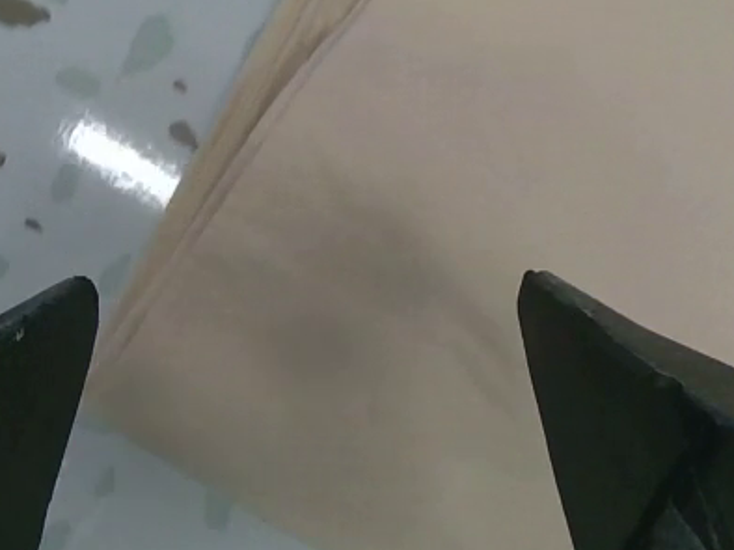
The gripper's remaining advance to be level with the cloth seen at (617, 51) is 11.9cm.
